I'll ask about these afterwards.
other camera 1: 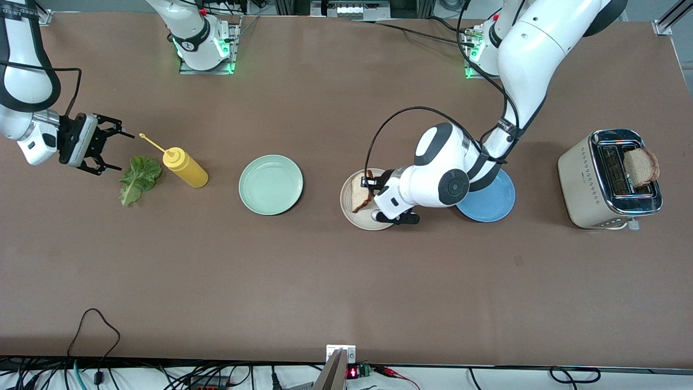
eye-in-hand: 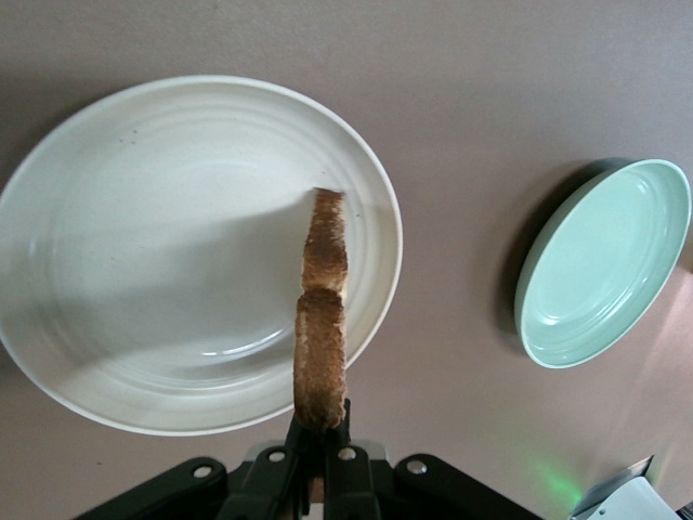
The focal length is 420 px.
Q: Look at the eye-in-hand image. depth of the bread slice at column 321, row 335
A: It's 0.140 meters away.
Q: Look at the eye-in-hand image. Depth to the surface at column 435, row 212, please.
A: Close to 0.285 meters.
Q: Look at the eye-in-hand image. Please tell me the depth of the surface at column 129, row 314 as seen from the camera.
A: Estimated at 0.211 meters.
